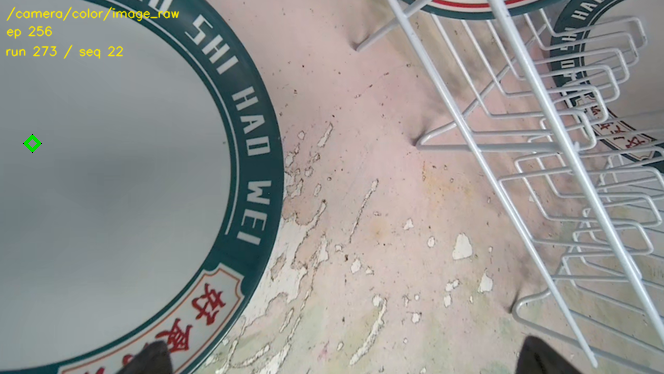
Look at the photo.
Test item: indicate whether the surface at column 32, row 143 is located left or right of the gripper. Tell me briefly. That's left.
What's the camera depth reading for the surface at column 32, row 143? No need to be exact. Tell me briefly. I'd estimate 15 cm.
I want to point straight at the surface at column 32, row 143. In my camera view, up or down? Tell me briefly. Up, in the image.
